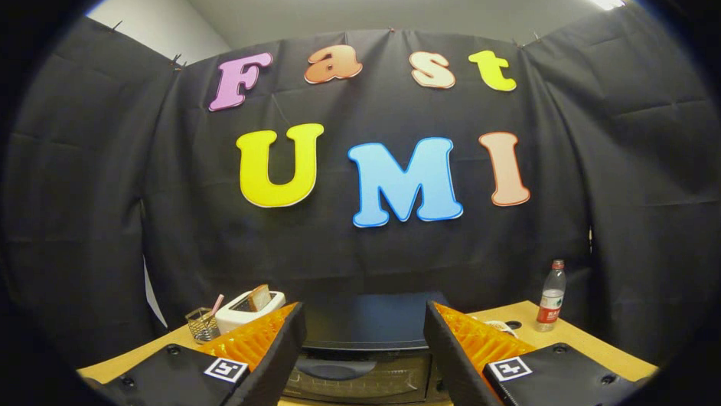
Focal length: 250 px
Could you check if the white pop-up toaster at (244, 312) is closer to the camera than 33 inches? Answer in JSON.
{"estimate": true}

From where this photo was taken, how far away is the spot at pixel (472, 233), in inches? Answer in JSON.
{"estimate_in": 30.0}

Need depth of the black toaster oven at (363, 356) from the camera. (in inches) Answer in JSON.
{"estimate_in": 10.4}

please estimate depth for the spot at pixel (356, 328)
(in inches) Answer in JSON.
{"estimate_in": 13.6}

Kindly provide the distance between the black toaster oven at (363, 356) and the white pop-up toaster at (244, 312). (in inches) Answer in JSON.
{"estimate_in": 11.7}

